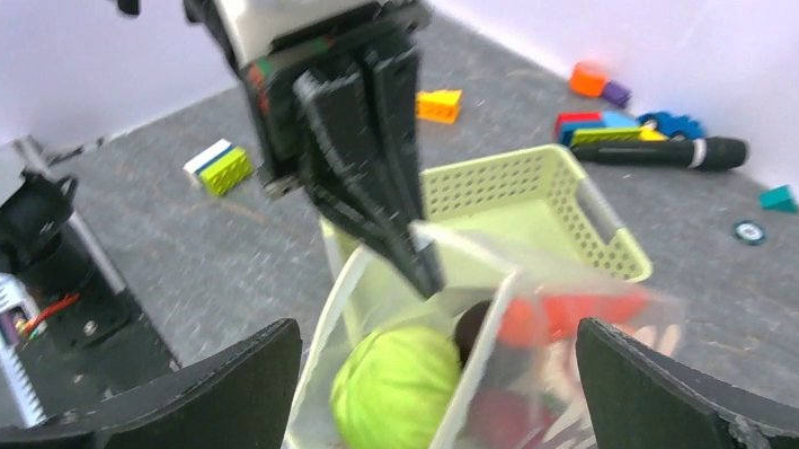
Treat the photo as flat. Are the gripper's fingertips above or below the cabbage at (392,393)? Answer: Above
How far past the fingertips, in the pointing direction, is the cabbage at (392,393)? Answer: Approx. 49 millimeters
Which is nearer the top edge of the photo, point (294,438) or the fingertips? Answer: The fingertips
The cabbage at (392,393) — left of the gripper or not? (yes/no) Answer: Yes
